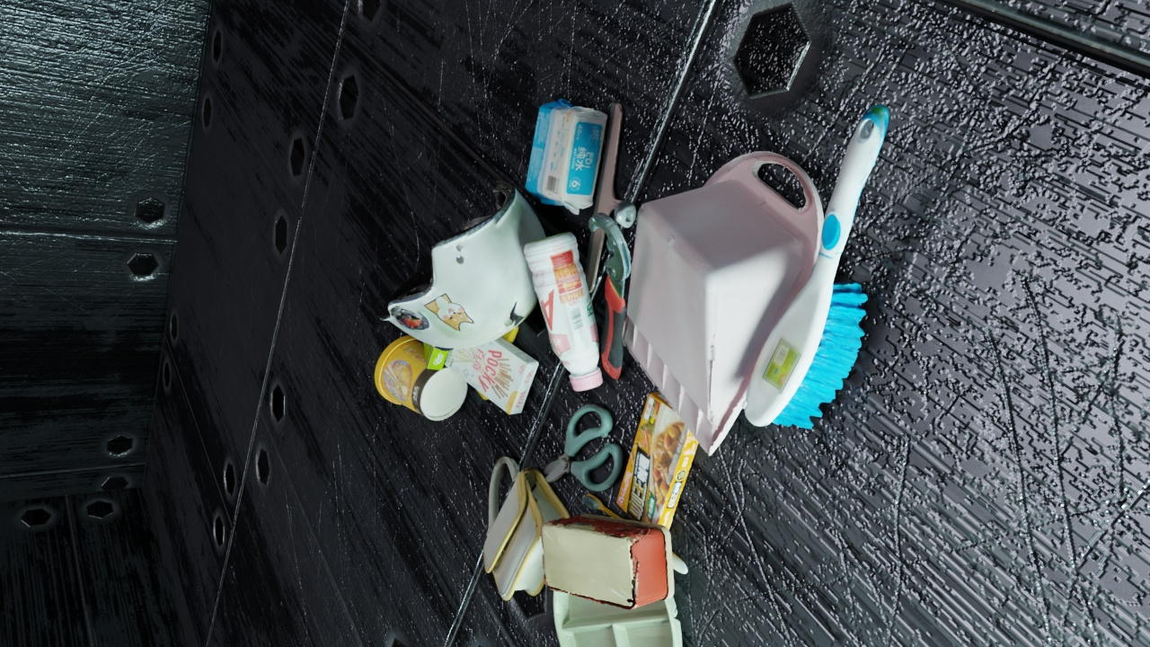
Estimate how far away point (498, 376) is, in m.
1.209
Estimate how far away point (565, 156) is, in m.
1.040
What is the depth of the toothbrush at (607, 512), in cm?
101.1
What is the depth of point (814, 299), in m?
0.708
